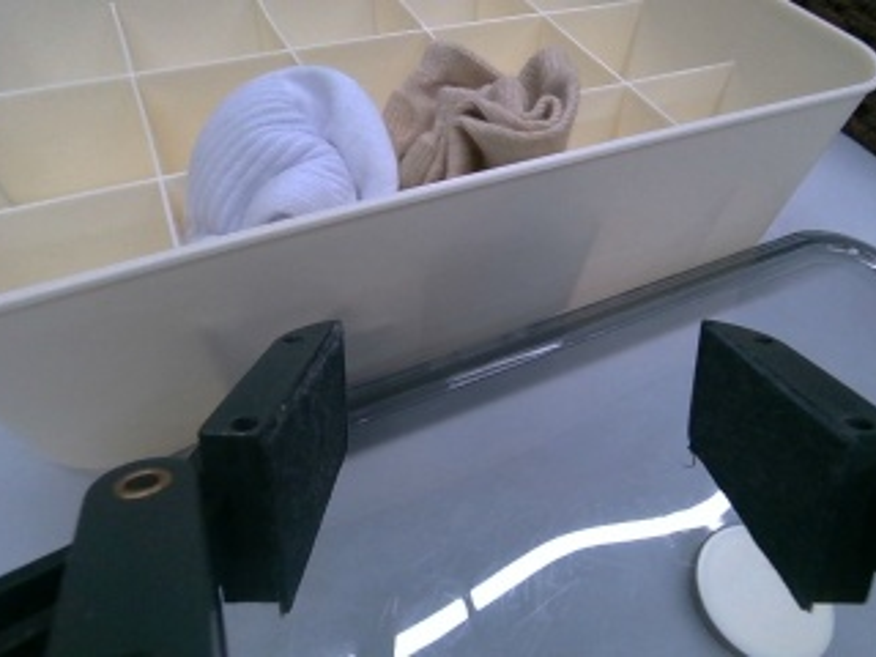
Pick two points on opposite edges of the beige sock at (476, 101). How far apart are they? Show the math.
Physical size ≈ 5.5 cm
Edge pixels: (388, 123), (577, 78)
Size in the image = sqrt((577 - 388)^2 + (123 - 78)^2) = 194 px
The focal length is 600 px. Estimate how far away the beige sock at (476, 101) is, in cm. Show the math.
Depth = focal length * physical size / size in the image = 600 * 5.5 / 194 = 17.0 cm
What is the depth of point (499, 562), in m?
0.159
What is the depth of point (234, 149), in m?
0.162
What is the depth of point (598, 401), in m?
0.194
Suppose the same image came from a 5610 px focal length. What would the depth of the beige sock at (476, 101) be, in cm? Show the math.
Depth = focal length * physical size / size in the image = 5610 * 5.5 / 194 = 159.0 cm
